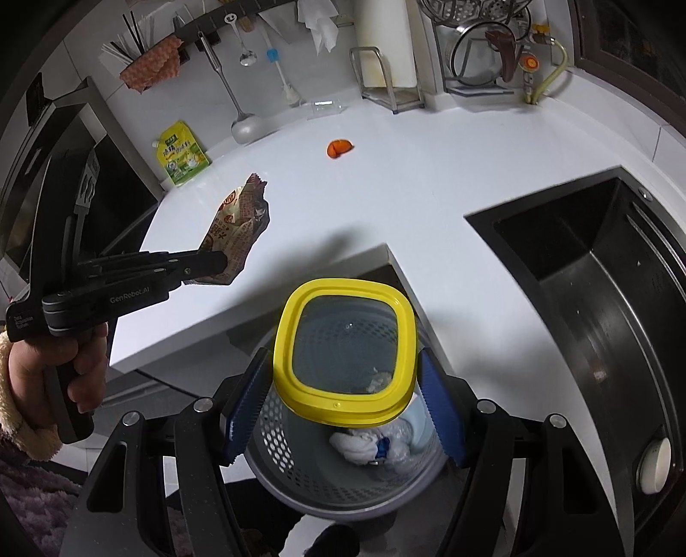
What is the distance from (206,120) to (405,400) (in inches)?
31.32

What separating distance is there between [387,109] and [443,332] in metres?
0.558

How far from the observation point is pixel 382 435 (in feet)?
1.388

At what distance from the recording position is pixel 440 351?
0.210 metres

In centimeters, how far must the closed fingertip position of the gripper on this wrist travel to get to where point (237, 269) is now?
13.1

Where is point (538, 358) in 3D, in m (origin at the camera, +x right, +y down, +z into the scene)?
(0.158, 0.054, 0.166)

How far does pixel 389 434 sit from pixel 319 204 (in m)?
0.404

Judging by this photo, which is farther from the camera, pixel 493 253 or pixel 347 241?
pixel 347 241

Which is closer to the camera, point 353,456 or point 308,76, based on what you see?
point 353,456

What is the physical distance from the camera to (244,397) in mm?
81

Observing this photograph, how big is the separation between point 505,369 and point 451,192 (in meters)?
0.221

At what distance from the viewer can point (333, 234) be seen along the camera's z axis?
0.305 metres

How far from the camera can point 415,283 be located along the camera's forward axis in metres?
0.239

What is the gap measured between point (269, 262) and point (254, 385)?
235mm

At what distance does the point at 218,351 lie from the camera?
0.379 meters

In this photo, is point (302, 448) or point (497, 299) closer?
point (497, 299)

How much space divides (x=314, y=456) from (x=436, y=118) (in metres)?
0.670

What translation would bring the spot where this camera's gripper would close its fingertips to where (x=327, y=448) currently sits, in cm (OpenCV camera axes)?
(-3.2, 24.9, 29.0)

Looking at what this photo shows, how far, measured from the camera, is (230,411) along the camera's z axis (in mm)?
73

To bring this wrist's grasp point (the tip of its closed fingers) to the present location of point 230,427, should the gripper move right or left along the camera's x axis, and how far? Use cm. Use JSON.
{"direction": "left", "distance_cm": 3.6}

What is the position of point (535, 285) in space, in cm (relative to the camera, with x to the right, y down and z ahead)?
(17.9, -0.5, 19.9)

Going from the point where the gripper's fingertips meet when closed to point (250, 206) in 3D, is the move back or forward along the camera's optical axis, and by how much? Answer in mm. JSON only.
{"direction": "forward", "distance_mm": 61}

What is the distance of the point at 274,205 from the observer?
1.245ft

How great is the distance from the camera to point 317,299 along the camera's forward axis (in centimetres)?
12.9

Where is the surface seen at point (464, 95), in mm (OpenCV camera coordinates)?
(241, -394, 379)

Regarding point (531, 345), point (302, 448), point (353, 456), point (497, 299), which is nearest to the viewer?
point (531, 345)

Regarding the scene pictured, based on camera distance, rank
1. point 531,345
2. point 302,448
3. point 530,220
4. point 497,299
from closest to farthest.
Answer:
point 531,345 < point 497,299 < point 530,220 < point 302,448
